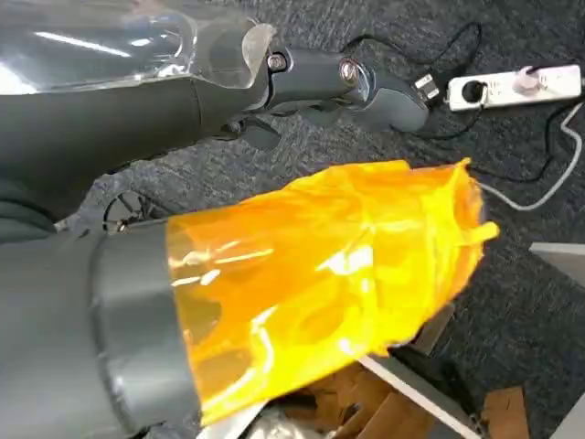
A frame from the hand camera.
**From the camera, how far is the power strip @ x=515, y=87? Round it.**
around 59 cm

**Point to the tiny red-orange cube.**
tiny red-orange cube not found

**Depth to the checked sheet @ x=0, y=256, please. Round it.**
not visible

